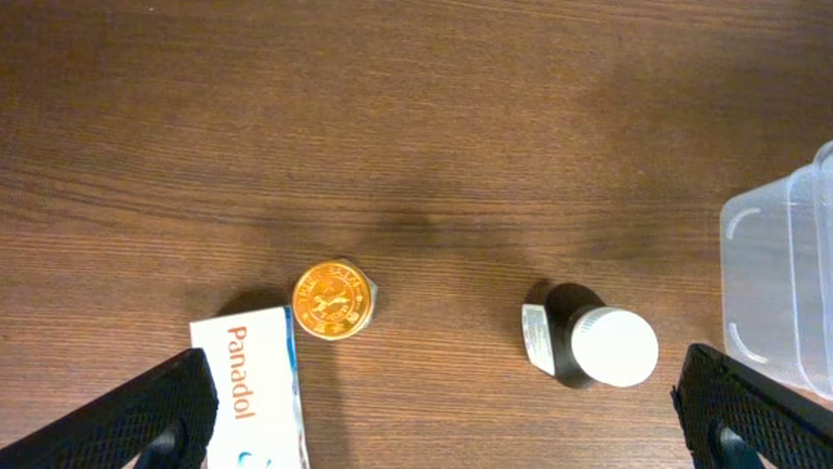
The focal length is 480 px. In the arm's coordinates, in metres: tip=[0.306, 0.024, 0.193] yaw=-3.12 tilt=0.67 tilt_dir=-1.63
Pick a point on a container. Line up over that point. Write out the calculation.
Container: pixel (823, 230)
Going straight down, the gripper lands at: (426, 329)
Gap right in the image: about 0.183 m
Gap up in the image: about 0.049 m
Image right, in the arm's axes = (cos(yaw), sin(yaw)) = (cos(-3.12), sin(-3.12)) = (-1.000, -0.022)
Image up, in the arm's axes = (-sin(yaw), cos(yaw)) = (0.022, -1.000)
Move = gap right * image right + gap up * image up = 0.183 * (-1.000, -0.022) + 0.049 * (0.022, -1.000) = (-0.182, -0.053) m
Target = tip + move = (0.306, 0.024) + (-0.182, -0.053) = (0.124, -0.029) m
Distance to move = sqrt((-0.182)^2 + (-0.053)^2) = 0.190 m
Lined up to begin with (within 0.02 m)? 0.190 >= 0.02, so no
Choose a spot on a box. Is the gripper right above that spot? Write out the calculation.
Box: pixel (246, 342)
Going straight down, the gripper lands at: (426, 329)
Gap right in the image: about -0.096 m
Gap up in the image: about -0.006 m
Image right, in the arm's axes = (cos(yaw), sin(yaw)) = (cos(-3.12), sin(-3.12)) = (-1.000, -0.022)
Image up, in the arm's axes = (-sin(yaw), cos(yaw)) = (0.022, -1.000)
Move = gap right * image right + gap up * image up = -0.096 * (-1.000, -0.022) + (-0.006) * (0.022, -1.000) = (0.096, 0.008) m
Target = tip + move = (0.306, 0.024) + (0.096, 0.008) = (0.402, 0.032) m
Distance to move = sqrt(0.096^2 + 0.008^2) = 0.096 m
Lined up (within 0.02 m)? 0.096 >= 0.02, so no
